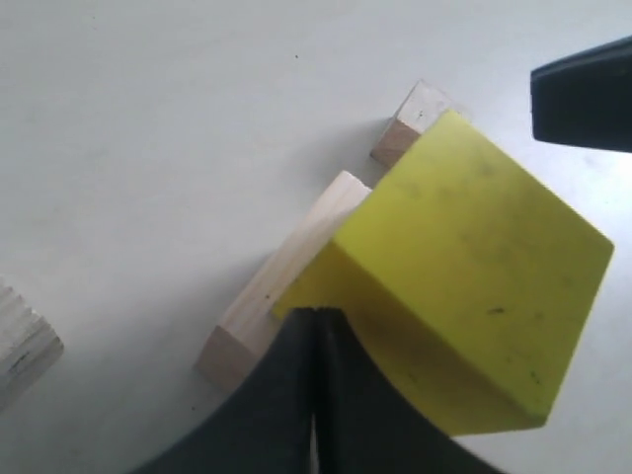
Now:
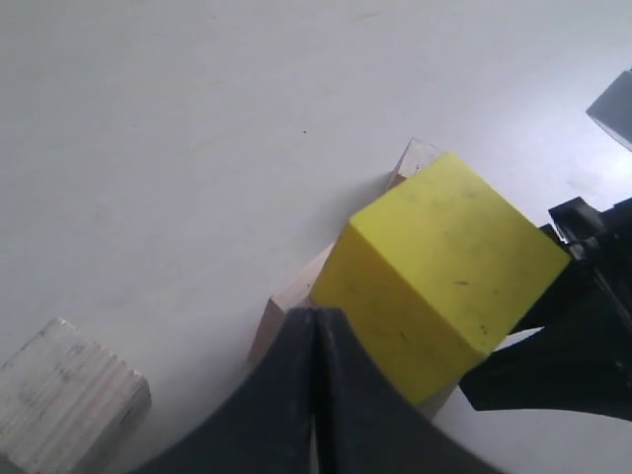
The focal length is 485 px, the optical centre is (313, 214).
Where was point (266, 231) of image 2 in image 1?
[233, 165]
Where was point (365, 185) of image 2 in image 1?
[357, 128]
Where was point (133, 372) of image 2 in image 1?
[31, 311]
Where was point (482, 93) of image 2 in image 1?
[504, 45]
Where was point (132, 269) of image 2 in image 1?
[64, 186]
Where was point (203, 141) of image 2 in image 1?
[174, 48]
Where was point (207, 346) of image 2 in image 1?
[143, 288]
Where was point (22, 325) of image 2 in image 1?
out of view
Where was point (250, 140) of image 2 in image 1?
[230, 56]
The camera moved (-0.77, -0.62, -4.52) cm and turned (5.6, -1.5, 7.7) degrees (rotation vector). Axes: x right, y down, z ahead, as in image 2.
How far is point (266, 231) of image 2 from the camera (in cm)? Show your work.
In image 1: (233, 165)
Lens distortion: small
Without the rotation = (233, 165) rotated by (-5.6, 1.5, -7.7) degrees = (244, 223)
Parallax in x = 244 - 266 = -22 px
Pixels from centre = 244 - 313 = -69 px
Depth = (focal length * move right - pixels from centre * move ahead) / parallax = (485 * (-0.77) - (-69) * (-4.52)) / (-22) = (-373.45 - 311.88) / (-22) = -685.33 / (-22) = 31.2 cm
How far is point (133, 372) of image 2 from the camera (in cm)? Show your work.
In image 1: (31, 311)
Lens distortion: small
Without the rotation = (31, 311) rotated by (-5.6, 1.5, -7.7) degrees = (59, 397)
Parallax in x = 59 - 133 = -74 px
Pixels from centre = 59 - 313 = -254 px
Depth = (focal length * move right - pixels from centre * move ahead) / parallax = (485 * (-0.77) - (-254) * (-4.52)) / (-74) = (-373.45 - 1148.08) / (-74) = -1521.53 / (-74) = 20.6 cm
